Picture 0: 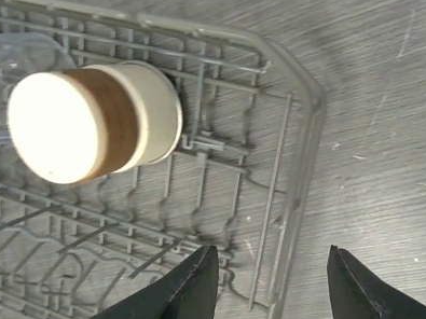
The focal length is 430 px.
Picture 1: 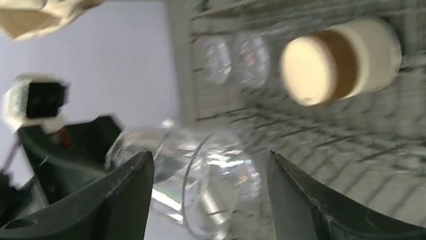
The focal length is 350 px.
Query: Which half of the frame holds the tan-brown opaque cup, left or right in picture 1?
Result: Right
